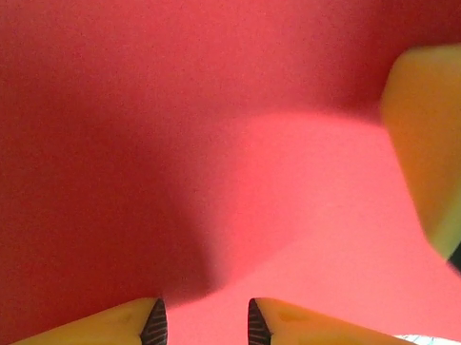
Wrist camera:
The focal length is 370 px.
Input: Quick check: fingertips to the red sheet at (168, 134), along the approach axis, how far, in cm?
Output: 0.7 centimeters in the pointing direction.
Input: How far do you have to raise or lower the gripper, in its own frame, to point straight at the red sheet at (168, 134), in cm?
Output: It's 4.5 centimeters up in the gripper's frame.
